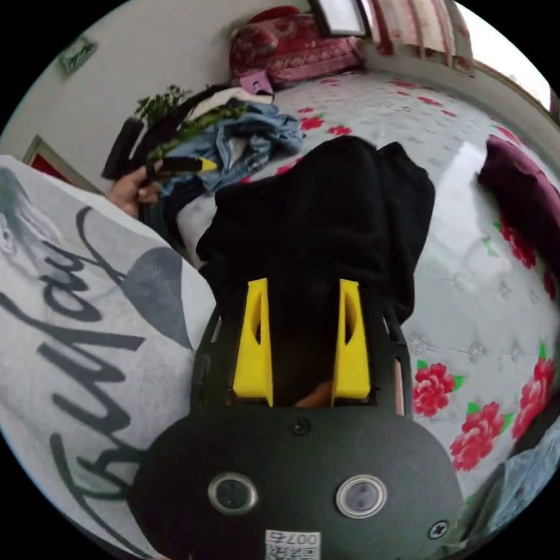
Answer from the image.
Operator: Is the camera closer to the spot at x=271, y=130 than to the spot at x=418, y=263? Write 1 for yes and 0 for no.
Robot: 0
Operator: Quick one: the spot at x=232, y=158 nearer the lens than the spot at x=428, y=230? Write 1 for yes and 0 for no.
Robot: 0
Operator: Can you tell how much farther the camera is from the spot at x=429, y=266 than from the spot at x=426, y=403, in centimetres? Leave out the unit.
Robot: 5.9
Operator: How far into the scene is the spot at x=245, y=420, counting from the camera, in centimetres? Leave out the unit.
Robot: 4.5
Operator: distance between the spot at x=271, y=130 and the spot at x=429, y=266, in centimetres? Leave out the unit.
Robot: 46.6
